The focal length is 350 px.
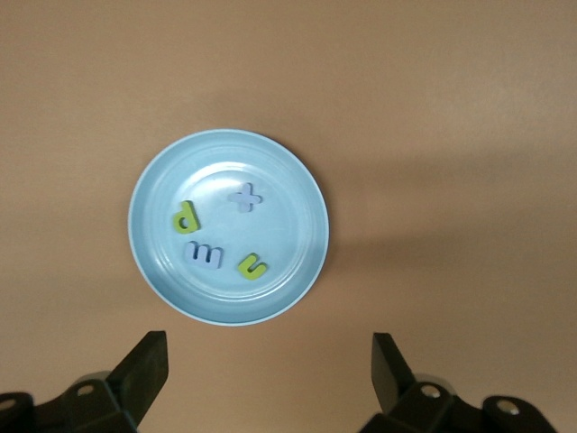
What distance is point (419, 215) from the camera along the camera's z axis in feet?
1.193

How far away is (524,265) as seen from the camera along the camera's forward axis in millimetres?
372

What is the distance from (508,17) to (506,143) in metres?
0.118

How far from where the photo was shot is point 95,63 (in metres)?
0.344

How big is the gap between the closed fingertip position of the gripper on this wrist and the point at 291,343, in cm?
24.3

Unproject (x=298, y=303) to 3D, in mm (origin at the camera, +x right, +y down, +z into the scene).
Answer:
(8, 92, 385)

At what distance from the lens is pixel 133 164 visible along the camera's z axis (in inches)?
14.20

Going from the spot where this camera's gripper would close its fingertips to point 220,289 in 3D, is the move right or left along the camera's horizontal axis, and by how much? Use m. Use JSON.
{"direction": "left", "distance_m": 0.066}

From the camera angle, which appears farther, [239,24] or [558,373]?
[558,373]

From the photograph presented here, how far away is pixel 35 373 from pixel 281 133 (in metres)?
0.401

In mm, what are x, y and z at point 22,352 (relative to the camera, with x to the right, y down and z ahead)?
(-313, 154, 404)

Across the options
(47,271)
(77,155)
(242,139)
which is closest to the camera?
(242,139)

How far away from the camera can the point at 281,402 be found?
0.409 m

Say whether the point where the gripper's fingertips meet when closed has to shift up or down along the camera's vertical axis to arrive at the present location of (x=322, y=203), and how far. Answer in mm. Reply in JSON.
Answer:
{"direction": "up", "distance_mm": 78}

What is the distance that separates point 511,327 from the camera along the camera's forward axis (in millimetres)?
385

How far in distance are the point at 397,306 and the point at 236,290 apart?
0.578 feet

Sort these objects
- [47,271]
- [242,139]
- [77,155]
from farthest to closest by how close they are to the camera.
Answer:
[47,271], [77,155], [242,139]

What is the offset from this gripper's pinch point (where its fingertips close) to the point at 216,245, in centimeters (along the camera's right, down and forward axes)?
(-6.8, -3.5, 20.5)

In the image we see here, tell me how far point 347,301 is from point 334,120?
0.632 ft

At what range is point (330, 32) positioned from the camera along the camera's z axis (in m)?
0.335

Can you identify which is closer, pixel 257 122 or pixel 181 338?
pixel 257 122

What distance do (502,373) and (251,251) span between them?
1.044ft

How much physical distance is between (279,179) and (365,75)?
132 millimetres

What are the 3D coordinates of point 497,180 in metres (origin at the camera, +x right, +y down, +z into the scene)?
(0.211, -0.041, 0.356)

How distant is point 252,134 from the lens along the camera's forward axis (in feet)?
1.064

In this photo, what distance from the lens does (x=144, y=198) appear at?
0.349 m

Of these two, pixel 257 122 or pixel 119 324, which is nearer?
pixel 257 122
